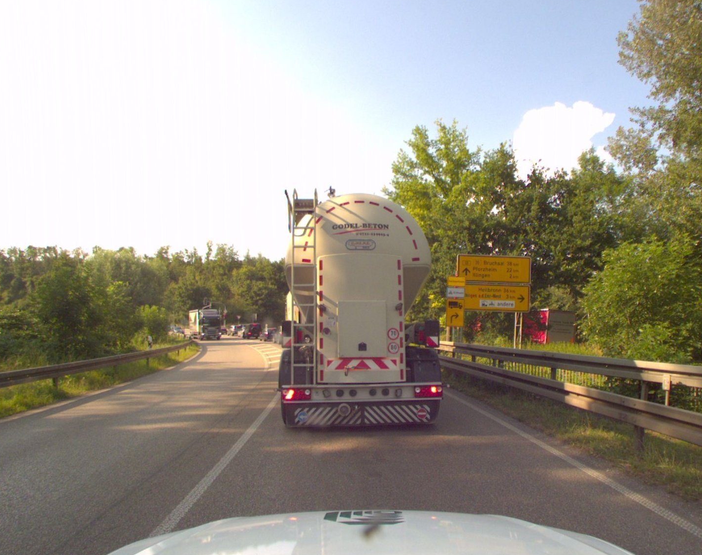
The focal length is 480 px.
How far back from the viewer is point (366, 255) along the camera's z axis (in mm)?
7579

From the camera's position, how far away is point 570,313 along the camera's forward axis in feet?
133

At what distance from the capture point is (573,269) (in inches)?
898

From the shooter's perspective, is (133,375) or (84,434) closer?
(84,434)

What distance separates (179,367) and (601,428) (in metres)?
18.0

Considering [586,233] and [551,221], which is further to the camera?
[551,221]

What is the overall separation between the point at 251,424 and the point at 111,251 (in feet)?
160

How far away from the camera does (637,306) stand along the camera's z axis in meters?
14.0

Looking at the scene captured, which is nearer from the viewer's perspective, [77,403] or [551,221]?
[77,403]

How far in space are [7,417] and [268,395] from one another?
5.06m

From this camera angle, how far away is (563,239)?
24072 mm

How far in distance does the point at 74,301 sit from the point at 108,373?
4646 millimetres

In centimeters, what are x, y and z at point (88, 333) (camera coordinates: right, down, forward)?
(-999, 216, 1823)

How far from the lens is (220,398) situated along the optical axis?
422 inches

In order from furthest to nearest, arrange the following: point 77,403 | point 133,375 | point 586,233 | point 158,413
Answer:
point 586,233
point 133,375
point 77,403
point 158,413

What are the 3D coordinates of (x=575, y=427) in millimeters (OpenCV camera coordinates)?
(3330, 2188, 6842)

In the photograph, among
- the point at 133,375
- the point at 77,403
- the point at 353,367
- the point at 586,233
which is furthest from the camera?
the point at 586,233

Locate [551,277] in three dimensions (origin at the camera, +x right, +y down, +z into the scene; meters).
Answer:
(9.72, 0.07, 23.14)

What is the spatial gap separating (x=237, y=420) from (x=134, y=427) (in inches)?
64.7

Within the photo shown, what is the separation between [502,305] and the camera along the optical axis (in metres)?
17.6

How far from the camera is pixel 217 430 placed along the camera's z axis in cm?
716

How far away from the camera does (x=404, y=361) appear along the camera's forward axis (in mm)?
7221

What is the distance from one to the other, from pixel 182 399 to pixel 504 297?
12.0 m
